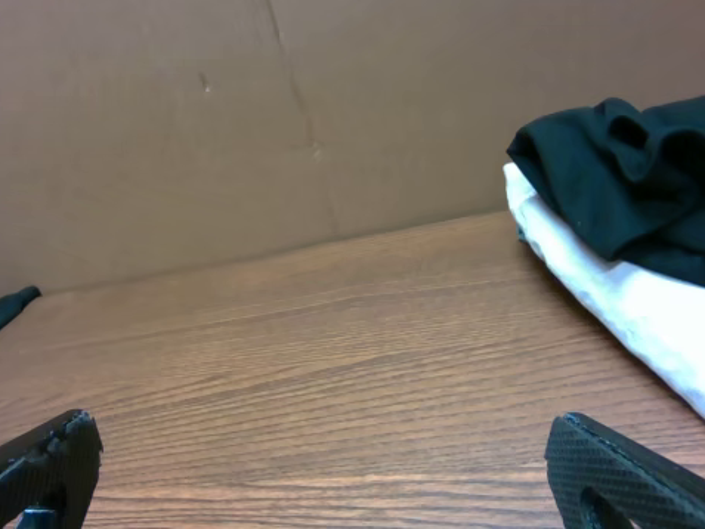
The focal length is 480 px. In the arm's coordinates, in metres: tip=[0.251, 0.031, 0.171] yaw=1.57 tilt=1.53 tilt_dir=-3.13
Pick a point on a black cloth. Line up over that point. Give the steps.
Black cloth: pixel (683, 210)
Spot straight below the gripper: below the picture
Gap right in the picture ≈ 0.204 m
Gap up in the picture ≈ 0.204 m
Picture right, in the arm's axes = (cos(yaw), sin(yaw)) = (cos(1.57), sin(1.57)) = (0.001, 1.000)
Picture up, in the arm's axes = (-sin(yaw), cos(yaw)) = (-1.000, 0.001)
Move = gap right · picture right + gap up · picture up = 0.204 · (0.001, 1.000) + 0.204 · (-1.000, 0.001) = (-0.204, 0.204) m
Target = tip + move = (0.251, 0.031) + (-0.204, 0.204) = (0.047, 0.235) m
Length of the move = √((-0.204)² + 0.204²) = 0.288 m
Lined up already (within 0.02 m)? 0.288 ≥ 0.02, so no
